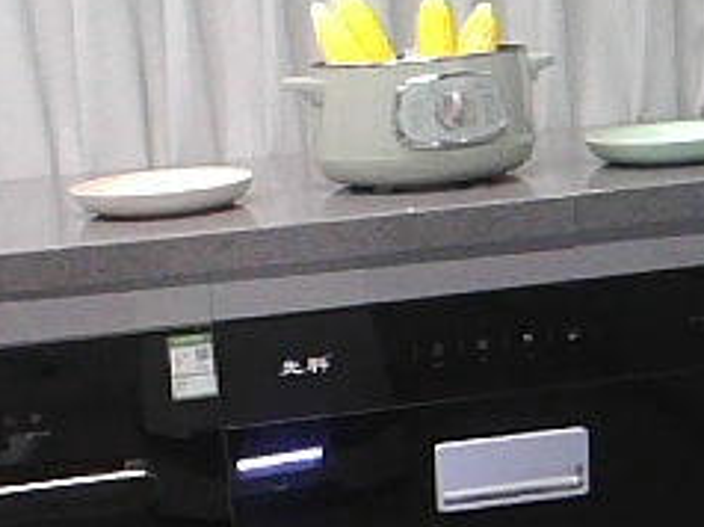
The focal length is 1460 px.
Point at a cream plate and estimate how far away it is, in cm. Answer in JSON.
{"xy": [167, 190], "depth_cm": 151.7}
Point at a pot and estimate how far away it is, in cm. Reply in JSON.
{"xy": [415, 119], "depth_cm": 148.3}
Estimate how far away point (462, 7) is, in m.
1.987
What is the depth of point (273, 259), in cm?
140.3
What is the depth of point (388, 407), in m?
1.475
